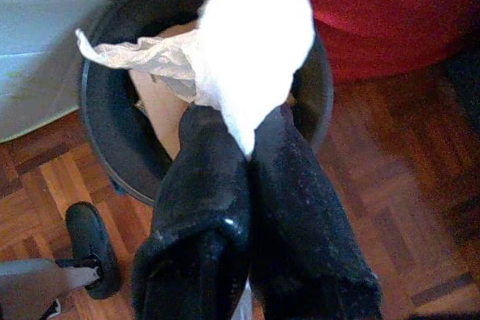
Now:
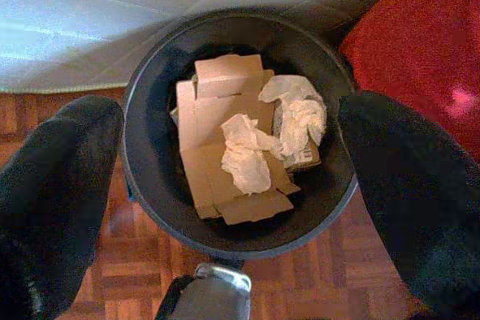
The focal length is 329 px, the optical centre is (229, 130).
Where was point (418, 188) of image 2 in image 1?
on the gripper
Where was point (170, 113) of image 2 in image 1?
[136, 105]
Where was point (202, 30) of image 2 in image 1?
[131, 7]
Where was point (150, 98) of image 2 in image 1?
[108, 94]
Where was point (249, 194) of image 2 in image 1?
hidden
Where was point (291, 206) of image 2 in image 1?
hidden
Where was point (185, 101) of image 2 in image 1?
[145, 87]
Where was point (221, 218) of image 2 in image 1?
hidden
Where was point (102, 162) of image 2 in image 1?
on the gripper
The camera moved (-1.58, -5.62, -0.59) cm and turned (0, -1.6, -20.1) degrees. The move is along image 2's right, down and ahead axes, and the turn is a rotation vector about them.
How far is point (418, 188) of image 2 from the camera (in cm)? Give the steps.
Same point in image 1: it moves with the camera, so can't triangulate
Depth by eye ≈ 6.6 cm
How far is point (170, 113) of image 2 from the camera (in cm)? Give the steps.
Same point in image 1: (136, 105)
Lens distortion: small
Without the rotation = (136, 105) rotated by (0, 1.6, 20.1) degrees = (160, 77)
Shift in y = 77 − 113 = -36 px
Pixels from centre = 77 − 130 = -53 px
Depth = (focal length × move down − pixels from centre × move ahead) ÷ shift = (329 × (-5.62) − (-53) × (-0.59)) ÷ (-36) = (-1848.98 − 31.27) ÷ (-36) = -1880.25 ÷ (-36) = 52.2 cm
